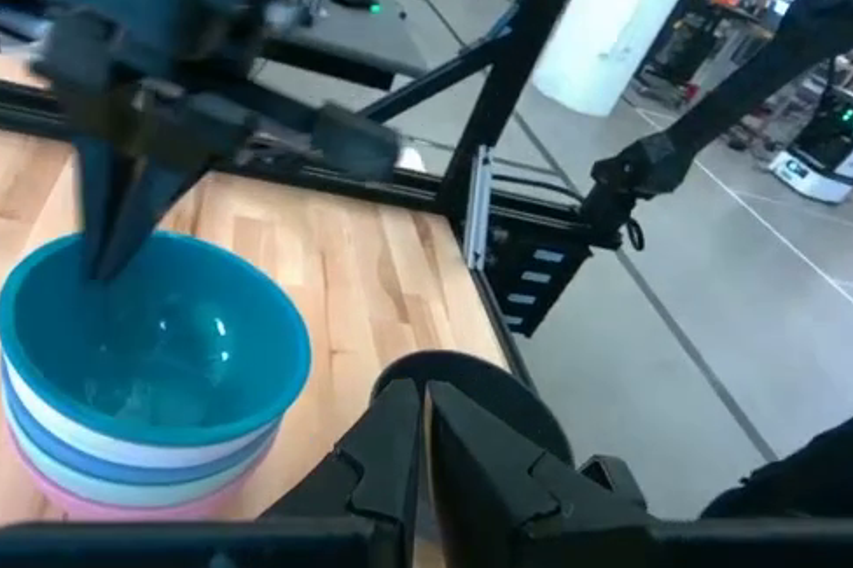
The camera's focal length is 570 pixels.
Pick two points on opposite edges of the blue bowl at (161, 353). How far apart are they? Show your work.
Physical span ≈ 13.9 cm
Opposite edges: (3, 345), (307, 335)
Span in the image = √((307 - 3)² + (345 - 335)²) = 304 px
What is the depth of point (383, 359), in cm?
51.5
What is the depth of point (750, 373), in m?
2.26
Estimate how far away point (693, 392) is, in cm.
205.0
